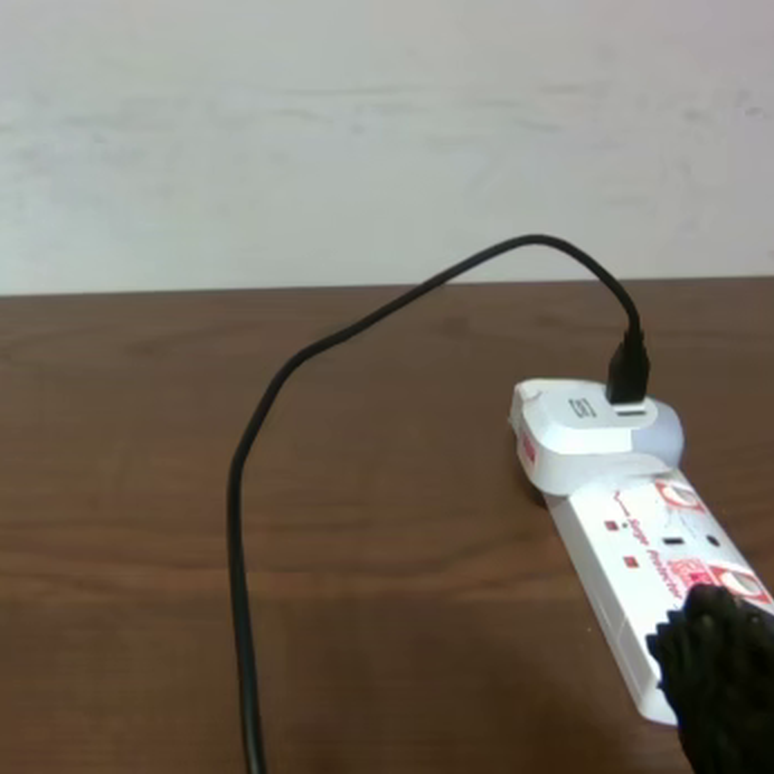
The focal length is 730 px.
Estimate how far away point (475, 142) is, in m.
0.551
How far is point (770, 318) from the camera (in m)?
0.535
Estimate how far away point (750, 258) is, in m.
0.592
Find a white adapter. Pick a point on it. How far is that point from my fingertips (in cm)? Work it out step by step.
Where the fingertips would meet: pixel (288, 665), depth: about 9.5 cm
White adapter: pixel (598, 448), depth: about 32.4 cm
Forward = object depth - fingertip depth = 32.4 - 9.5 = 22.9 cm
Right of the fingertips: about 13.8 cm
Down from the fingertips: about -1.3 cm
Straight-line distance = sqrt(forward^2 + right^2 + down^2) = sqrt(22.9^2 + 13.8^2 + (-1.3)^2) = 26.8 cm
